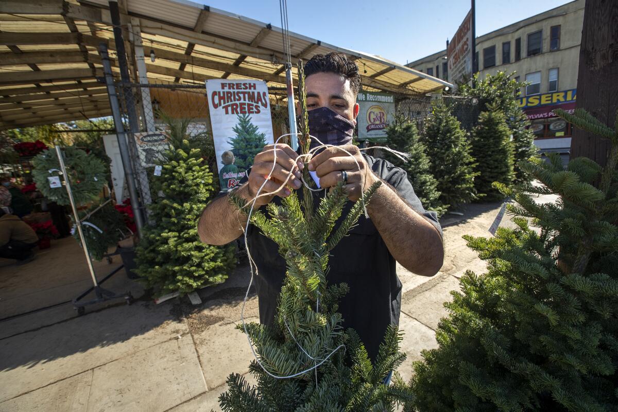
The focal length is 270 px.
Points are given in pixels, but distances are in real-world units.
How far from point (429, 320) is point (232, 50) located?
679 centimetres

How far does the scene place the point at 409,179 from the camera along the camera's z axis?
6.91 meters

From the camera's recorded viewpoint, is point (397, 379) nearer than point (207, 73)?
Yes

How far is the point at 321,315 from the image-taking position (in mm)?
805

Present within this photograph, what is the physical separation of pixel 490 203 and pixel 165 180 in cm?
980

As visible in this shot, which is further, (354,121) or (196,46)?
(196,46)

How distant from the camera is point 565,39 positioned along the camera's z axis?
73.6 feet

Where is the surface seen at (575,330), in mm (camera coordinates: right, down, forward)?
(1076, 504, 1102)

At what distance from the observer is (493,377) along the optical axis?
1.34 metres

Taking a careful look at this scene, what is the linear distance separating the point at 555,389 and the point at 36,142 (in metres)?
11.1

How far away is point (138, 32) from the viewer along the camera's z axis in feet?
17.8

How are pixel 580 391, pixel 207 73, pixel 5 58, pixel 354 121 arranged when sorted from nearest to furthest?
pixel 580 391 → pixel 354 121 → pixel 5 58 → pixel 207 73

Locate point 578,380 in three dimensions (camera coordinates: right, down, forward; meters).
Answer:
(1.12, 0.73, 1.14)

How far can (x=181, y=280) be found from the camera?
4.12 meters

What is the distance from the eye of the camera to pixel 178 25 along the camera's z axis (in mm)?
5426

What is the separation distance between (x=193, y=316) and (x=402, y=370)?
2.93 m

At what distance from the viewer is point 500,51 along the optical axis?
84.8 ft

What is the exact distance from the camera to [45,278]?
575 cm

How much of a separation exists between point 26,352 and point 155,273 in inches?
65.9

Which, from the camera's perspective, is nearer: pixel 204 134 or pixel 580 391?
pixel 580 391

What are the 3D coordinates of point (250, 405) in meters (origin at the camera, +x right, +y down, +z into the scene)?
(-0.18, 0.62, 0.85)

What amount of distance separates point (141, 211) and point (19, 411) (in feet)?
9.65

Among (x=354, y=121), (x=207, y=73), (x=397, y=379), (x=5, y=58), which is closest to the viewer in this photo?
(x=397, y=379)
